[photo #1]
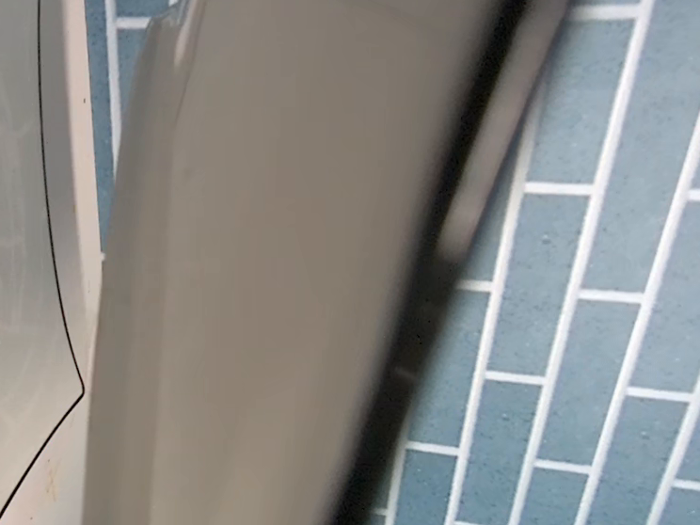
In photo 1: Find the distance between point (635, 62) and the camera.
Around 16.2 inches
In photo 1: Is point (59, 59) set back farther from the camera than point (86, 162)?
Nope
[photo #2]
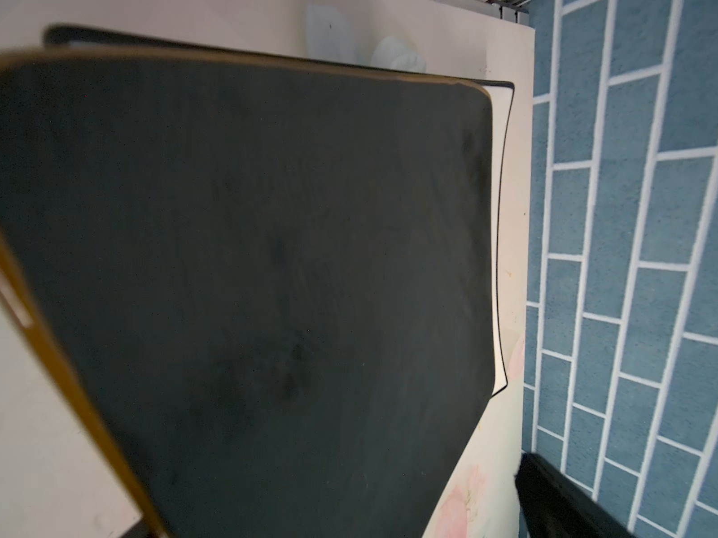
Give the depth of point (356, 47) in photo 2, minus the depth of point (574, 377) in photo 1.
-13.1 inches
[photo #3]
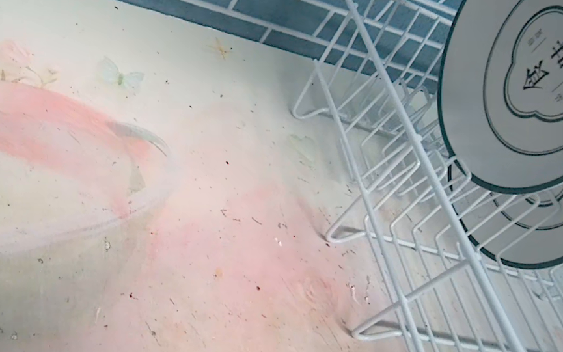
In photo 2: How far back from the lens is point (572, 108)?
Around 11.6 inches
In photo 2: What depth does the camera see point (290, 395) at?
Around 4.8 inches
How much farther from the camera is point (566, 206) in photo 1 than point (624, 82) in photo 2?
7.0 inches
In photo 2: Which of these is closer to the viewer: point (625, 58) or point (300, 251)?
Point (300, 251)
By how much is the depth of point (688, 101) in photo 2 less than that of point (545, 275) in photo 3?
13.7 inches
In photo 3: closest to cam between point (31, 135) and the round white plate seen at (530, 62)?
Point (31, 135)
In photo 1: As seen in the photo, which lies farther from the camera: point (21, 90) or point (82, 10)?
Point (82, 10)
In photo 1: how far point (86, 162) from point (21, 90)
Around 4.1 inches
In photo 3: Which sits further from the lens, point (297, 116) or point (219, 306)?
Point (297, 116)
